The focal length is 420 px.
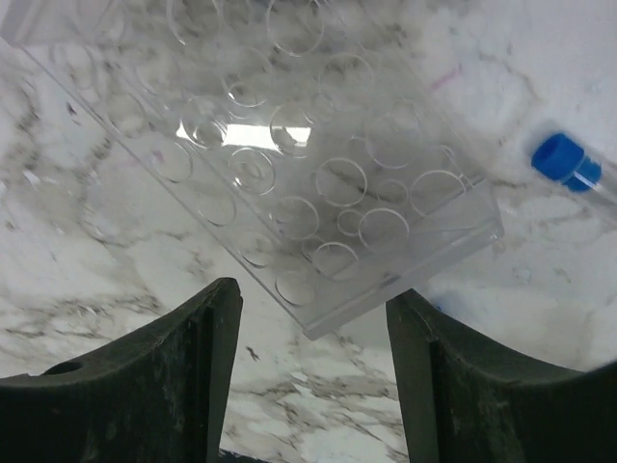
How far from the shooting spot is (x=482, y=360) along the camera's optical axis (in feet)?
0.24

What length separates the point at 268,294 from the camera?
19.0 cm

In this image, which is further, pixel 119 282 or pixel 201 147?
pixel 119 282

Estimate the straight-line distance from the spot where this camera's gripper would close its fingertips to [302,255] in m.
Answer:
0.03

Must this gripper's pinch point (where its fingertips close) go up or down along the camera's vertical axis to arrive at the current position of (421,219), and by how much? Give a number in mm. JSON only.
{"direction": "up", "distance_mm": 24}

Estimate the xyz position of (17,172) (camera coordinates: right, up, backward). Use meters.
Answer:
(-0.133, 0.027, -0.196)

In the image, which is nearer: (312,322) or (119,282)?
(312,322)

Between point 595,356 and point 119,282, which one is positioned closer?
point 595,356

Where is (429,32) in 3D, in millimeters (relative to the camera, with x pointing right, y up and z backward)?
(36, 59, -122)

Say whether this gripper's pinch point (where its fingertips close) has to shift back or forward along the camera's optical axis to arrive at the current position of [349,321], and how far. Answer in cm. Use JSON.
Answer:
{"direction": "forward", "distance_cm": 3.6}

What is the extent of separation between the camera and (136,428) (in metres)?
0.07

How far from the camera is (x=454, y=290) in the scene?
162 mm

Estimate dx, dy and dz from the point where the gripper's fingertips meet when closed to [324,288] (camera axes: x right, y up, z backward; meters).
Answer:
(0.006, -0.005, -0.031)

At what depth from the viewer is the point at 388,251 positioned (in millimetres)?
162

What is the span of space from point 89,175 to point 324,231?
10.6 centimetres

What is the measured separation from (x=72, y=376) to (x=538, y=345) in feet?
0.54

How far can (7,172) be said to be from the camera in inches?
7.78

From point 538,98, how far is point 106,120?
0.16m

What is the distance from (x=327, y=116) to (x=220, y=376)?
0.09m

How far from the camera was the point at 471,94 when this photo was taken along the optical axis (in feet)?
0.42

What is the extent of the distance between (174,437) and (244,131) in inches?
4.09

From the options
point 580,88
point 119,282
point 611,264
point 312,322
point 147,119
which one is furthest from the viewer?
point 119,282

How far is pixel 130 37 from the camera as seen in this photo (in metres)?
0.15

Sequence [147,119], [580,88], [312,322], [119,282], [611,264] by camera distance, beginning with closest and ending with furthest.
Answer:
[580,88] → [611,264] → [147,119] → [312,322] → [119,282]

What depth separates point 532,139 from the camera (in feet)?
0.42

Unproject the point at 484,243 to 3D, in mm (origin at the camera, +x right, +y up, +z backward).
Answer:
(64, -4, -149)

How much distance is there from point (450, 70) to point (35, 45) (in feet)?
0.50
